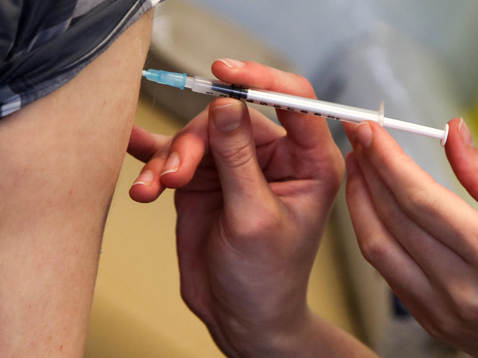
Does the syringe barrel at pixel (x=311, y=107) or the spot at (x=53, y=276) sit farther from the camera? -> the syringe barrel at pixel (x=311, y=107)
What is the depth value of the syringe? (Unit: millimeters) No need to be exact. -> about 373 millimeters
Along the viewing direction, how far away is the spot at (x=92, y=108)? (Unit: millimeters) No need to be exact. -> about 317 millimeters
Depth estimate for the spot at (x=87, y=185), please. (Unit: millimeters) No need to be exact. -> about 323 millimeters
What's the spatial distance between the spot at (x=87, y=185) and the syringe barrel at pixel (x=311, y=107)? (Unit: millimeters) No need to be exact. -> about 105 millimeters
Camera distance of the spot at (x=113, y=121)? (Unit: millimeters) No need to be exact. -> about 325 millimeters
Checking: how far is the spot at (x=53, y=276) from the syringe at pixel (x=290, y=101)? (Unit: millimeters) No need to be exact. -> about 124 millimeters
